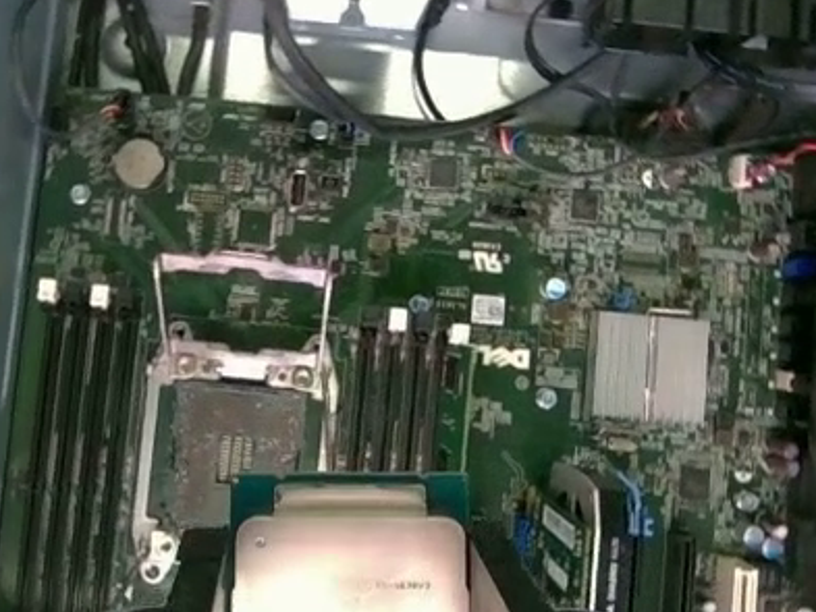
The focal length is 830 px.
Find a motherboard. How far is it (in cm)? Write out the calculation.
Position in the image: (270, 289)
Opposite edges: (19, 367), (775, 383)
Apparent size = √((775 − 19)² + (383 − 367)²) = 756 px
Actual size ≈ 30.2 cm
Depth = focal length × actual size / apparent size = 830 × 30.2 / 756 = 33.2 cm
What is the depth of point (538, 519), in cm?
30.2
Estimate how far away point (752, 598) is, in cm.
30.5
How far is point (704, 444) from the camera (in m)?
0.324
